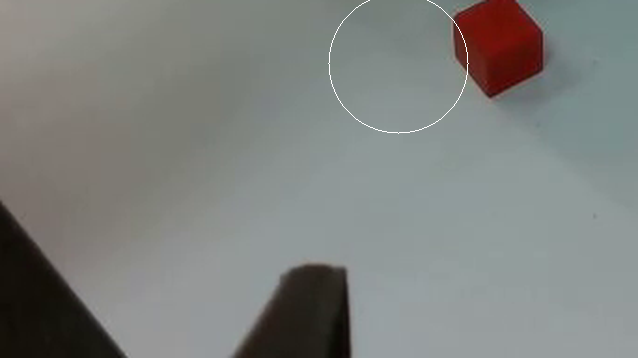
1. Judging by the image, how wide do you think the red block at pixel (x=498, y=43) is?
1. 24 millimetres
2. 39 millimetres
2. 39 millimetres
